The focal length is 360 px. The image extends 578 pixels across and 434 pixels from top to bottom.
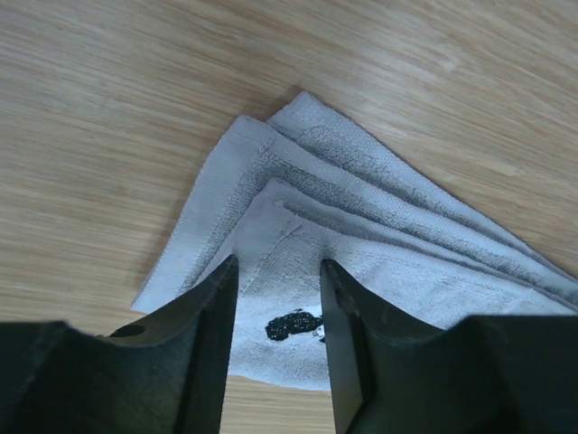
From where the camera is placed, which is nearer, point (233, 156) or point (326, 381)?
point (233, 156)

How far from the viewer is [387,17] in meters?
0.111

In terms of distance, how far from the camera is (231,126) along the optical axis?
0.419 feet

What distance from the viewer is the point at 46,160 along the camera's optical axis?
13.1 centimetres

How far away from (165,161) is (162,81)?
0.031 metres

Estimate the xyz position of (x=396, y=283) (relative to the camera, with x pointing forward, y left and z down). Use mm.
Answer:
(171, -51, 31)

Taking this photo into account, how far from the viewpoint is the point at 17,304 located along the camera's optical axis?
180 millimetres

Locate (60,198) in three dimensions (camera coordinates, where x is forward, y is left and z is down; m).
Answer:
(0.142, 0.093, -0.008)

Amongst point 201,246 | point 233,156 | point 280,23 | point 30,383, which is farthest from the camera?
point 201,246

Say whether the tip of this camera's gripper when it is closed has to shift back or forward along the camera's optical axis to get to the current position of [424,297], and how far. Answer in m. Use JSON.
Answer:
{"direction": "forward", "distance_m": 0.034}

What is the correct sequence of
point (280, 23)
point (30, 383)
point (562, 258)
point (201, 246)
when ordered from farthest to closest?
point (562, 258), point (201, 246), point (280, 23), point (30, 383)

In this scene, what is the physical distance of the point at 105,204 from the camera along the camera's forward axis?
146 millimetres

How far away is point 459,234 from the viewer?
0.546ft

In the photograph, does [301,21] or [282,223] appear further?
[282,223]

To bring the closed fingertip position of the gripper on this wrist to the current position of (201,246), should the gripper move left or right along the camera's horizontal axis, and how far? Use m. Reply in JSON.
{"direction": "left", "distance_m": 0.035}

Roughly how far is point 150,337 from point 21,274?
14.4 centimetres

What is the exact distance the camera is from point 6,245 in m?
0.155

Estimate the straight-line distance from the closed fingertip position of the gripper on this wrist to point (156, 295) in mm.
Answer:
65

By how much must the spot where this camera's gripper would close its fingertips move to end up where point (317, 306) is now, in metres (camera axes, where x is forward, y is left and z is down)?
(0.024, -0.017, 0.024)

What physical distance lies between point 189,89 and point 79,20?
3.6 cm

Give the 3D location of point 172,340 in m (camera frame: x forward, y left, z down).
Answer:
(0.062, 0.021, 0.021)

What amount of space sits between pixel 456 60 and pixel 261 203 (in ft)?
0.282

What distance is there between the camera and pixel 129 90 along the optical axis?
0.118 m

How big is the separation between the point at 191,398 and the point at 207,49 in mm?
99

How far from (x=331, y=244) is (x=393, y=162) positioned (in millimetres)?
42

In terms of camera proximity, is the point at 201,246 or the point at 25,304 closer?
the point at 201,246

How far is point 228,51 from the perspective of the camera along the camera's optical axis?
0.113m
